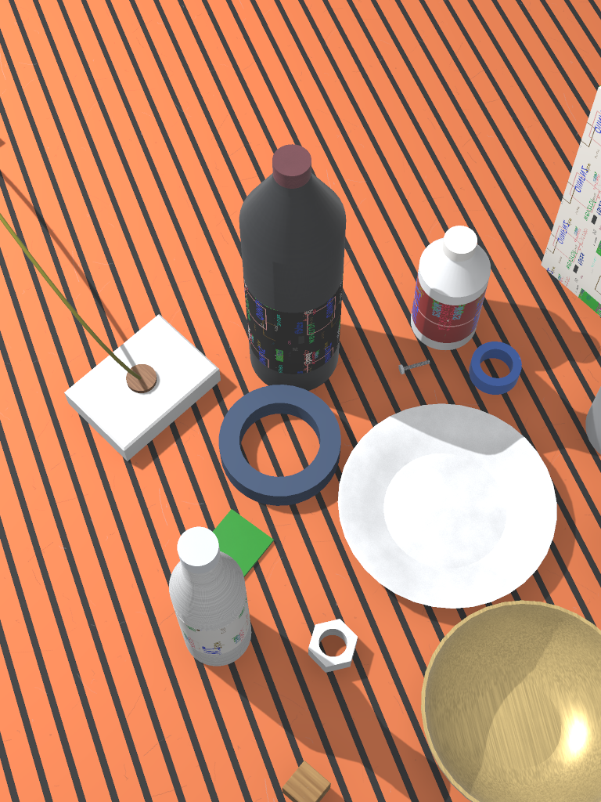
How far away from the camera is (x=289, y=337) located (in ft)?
3.60

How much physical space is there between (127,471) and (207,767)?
0.934 ft

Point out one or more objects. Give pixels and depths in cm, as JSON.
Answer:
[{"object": "plate", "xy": [447, 506], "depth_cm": 114.2}]

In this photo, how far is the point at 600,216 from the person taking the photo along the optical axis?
112.7 centimetres

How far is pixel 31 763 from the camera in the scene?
1.04 metres

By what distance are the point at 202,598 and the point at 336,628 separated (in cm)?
18.2

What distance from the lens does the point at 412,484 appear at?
1.15 meters

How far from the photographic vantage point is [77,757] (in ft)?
3.43

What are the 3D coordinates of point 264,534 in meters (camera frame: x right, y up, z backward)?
(-0.033, -0.123, -1.130)

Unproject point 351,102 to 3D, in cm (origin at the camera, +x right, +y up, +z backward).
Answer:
(5.7, 32.8, -135.5)

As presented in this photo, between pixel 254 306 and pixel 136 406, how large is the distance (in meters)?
0.17

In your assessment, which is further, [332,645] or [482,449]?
[482,449]

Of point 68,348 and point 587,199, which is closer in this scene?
point 587,199

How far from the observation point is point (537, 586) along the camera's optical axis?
43.78 inches

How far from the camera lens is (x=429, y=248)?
3.746 feet

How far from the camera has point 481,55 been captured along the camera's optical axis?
4.541ft

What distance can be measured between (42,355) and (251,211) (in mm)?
333

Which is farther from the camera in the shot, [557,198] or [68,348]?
[557,198]
